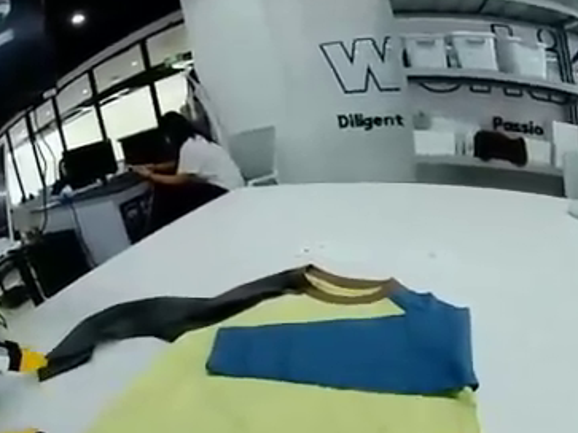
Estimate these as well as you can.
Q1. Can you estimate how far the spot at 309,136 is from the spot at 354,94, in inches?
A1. 20.8in

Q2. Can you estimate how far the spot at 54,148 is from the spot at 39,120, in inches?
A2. 26.5in

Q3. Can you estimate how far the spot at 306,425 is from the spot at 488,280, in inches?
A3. 14.5in

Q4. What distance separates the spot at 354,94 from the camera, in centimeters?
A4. 260.4cm

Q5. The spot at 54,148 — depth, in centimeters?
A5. 435.0cm

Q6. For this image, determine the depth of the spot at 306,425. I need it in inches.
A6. 9.7in

